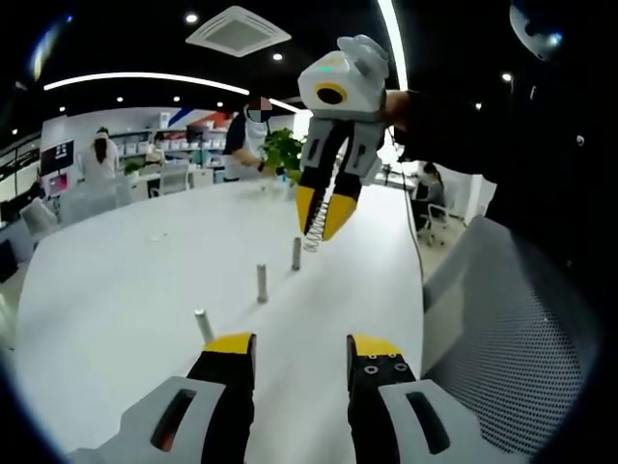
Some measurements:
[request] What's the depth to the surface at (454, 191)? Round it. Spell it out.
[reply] Three hundred sixty-nine centimetres.
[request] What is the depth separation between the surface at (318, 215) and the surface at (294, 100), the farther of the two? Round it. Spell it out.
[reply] Four hundred twenty-eight centimetres.
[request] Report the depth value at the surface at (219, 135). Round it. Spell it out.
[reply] Four hundred thirteen centimetres.
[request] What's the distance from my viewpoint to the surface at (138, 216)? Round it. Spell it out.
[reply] Fifty-eight centimetres.
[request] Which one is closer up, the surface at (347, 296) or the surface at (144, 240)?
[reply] The surface at (347, 296).
